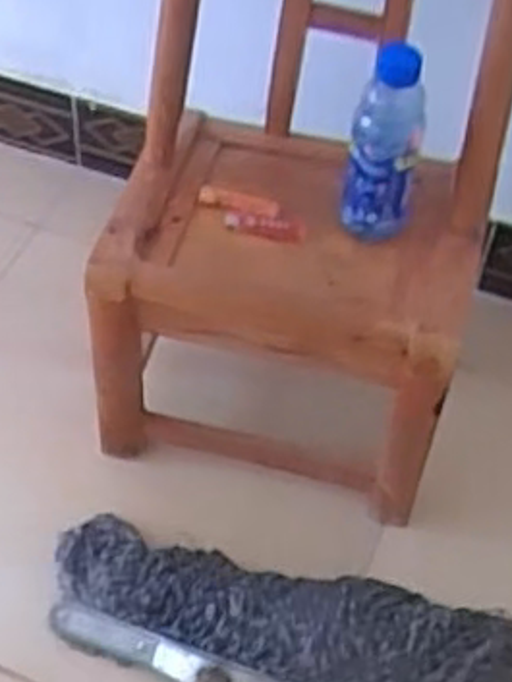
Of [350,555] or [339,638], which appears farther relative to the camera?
[350,555]

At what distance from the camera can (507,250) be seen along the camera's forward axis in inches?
59.94

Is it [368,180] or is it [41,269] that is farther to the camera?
[41,269]

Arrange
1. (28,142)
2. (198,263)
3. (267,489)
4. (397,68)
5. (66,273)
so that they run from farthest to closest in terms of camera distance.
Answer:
(28,142) > (66,273) > (267,489) > (198,263) > (397,68)

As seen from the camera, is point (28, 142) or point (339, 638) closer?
point (339, 638)

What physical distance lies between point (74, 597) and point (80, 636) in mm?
43

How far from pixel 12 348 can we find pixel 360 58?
56.7cm

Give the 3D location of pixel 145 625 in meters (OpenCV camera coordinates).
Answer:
(-0.118, 0.305, 1.204)

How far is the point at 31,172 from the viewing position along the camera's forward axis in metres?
1.796

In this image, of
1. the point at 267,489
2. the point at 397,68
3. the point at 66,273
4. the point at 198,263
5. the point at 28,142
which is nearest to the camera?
the point at 397,68

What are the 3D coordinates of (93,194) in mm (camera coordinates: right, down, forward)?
(-244, -220, 1706)

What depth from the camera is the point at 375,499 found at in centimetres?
133.3

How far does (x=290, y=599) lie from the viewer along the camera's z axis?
47.87 inches

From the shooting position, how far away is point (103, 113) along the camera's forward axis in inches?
66.78

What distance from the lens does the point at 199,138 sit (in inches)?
51.49

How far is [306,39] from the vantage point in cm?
125.4

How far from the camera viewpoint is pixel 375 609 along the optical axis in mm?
1212

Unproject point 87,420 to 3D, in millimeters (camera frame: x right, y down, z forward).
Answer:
(-211, 100, 1413)

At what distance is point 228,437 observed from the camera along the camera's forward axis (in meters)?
1.378

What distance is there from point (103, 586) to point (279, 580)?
194 mm

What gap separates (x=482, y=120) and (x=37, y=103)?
31.98 inches

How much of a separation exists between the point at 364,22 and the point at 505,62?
155mm

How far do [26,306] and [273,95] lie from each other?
454 mm
